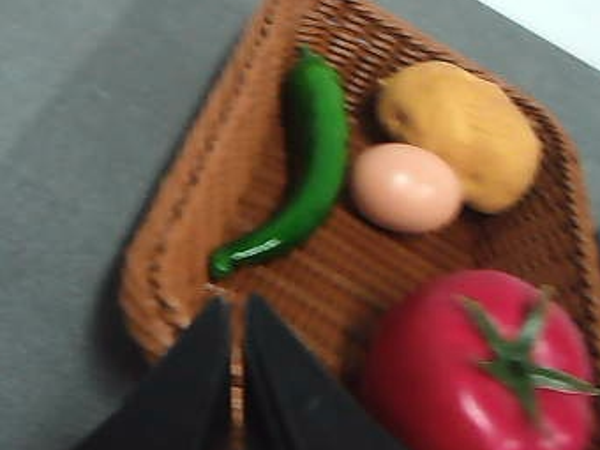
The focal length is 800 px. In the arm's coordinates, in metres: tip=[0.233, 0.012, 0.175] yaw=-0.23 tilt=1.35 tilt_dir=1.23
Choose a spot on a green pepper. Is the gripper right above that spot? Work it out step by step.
Green pepper: pixel (316, 101)
Going straight down, the gripper lands: below the picture
Offset right in the picture ≈ 0.089 m
Offset up in the picture ≈ 0.255 m
Picture right, in the arm's axes = (cos(yaw), sin(yaw)) = (cos(-0.23), sin(-0.23)) = (0.974, -0.228)
Picture up, in the arm's axes = (-sin(yaw), cos(yaw)) = (0.228, 0.974)
Move = offset right · picture right + offset up · picture up = 0.089 · (0.974, -0.228) + 0.255 · (0.228, 0.974) = (0.145, 0.228) m
New position = tip + move = (0.233, 0.012) + (0.145, 0.228) = (0.378, 0.240) m
Length of the move = √(0.145² + 0.228²) = 0.270 m
Lined up (within 0.02 m)? 0.270 ≥ 0.02, so no
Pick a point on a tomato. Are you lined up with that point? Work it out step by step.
Tomato: pixel (496, 426)
Going straight down, the gripper lands: below the picture
Offset right in the picture ≈ 0.134 m
Offset up in the picture ≈ 0.076 m
Picture right, in the arm's axes = (cos(yaw), sin(yaw)) = (cos(-0.23), sin(-0.23)) = (0.974, -0.228)
Picture up, in the arm's axes = (-sin(yaw), cos(yaw)) = (0.228, 0.974)
Move = offset right · picture right + offset up · picture up = 0.134 · (0.974, -0.228) + 0.076 · (0.228, 0.974) = (0.148, 0.043) m
New position = tip + move = (0.233, 0.012) + (0.148, 0.043) = (0.381, 0.055) m
Length of the move = √(0.148² + 0.043²) = 0.154 m
Lined up (within 0.02 m)? 0.154 ≥ 0.02, so no
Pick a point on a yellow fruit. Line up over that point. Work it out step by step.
Yellow fruit: pixel (438, 108)
Going straight down, the gripper lands: below the picture
Offset right in the picture ≈ 0.150 m
Offset up in the picture ≈ 0.261 m
Picture right, in the arm's axes = (cos(yaw), sin(yaw)) = (cos(-0.23), sin(-0.23)) = (0.974, -0.228)
Picture up, in the arm's axes = (-sin(yaw), cos(yaw)) = (0.228, 0.974)
Move = offset right · picture right + offset up · picture up = 0.150 · (0.974, -0.228) + 0.261 · (0.228, 0.974) = (0.206, 0.220) m
New position = tip + move = (0.233, 0.012) + (0.206, 0.220) = (0.439, 0.232) m
Length of the move = √(0.206² + 0.220²) = 0.301 m
Lined up to begin with (within 0.02 m)? 0.301 ≥ 0.02, so no
